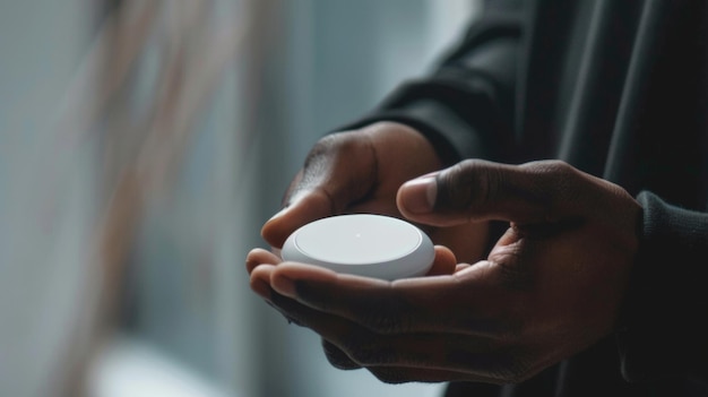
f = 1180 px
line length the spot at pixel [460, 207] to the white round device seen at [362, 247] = 71 millimeters
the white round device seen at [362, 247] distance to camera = 540 millimeters
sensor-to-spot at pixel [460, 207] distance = 484 millimeters
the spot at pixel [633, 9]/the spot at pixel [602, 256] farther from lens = The spot at pixel [633, 9]
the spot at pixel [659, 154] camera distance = 601 millimeters
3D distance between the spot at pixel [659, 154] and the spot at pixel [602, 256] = 116 millimeters
